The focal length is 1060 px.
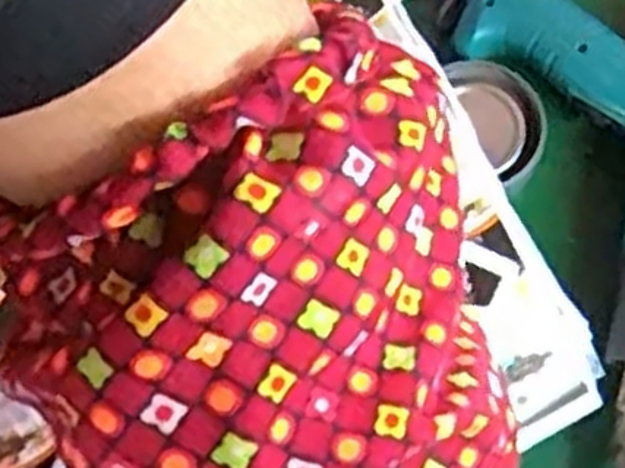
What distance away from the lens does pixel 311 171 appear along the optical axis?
20.8cm

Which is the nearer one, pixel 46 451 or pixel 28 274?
pixel 28 274

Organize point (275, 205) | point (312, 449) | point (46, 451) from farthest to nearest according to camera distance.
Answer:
point (46, 451) > point (312, 449) > point (275, 205)

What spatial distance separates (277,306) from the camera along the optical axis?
0.716 feet

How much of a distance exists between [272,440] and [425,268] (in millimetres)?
59

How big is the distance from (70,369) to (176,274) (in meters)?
0.031

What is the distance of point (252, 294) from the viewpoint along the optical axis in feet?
0.695

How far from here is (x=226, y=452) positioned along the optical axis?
21.6 cm

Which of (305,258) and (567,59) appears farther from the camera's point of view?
(567,59)

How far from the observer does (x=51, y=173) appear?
221mm

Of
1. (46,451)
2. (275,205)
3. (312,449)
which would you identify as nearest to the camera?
(275,205)

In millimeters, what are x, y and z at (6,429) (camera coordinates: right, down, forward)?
(-145, 93, 542)

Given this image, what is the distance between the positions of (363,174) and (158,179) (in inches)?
1.57

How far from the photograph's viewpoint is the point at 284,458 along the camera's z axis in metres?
0.223

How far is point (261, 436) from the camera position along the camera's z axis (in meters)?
0.219

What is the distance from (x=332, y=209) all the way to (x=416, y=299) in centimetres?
4.8

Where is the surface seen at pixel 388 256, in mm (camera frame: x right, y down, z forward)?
(17, 5, 233)

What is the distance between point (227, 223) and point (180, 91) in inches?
1.14

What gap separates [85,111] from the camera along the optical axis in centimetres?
21.2

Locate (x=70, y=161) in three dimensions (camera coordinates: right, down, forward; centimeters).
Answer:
(-4.7, -1.5, 21.8)

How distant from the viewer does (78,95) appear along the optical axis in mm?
211
